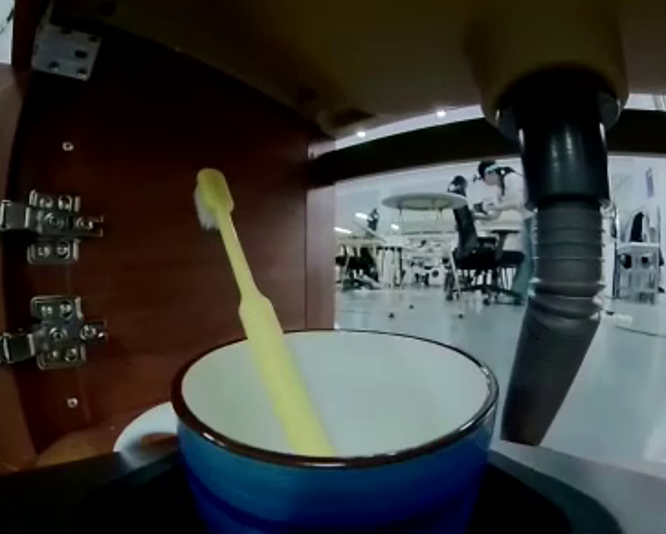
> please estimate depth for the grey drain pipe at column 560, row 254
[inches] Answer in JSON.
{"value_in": 3.7}
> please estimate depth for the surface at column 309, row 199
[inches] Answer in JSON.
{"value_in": 14.7}
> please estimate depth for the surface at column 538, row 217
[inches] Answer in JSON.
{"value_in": 4.1}
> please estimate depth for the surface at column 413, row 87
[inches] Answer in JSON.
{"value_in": 6.6}
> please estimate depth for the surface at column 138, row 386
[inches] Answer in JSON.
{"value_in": 7.5}
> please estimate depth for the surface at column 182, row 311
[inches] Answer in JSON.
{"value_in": 9.0}
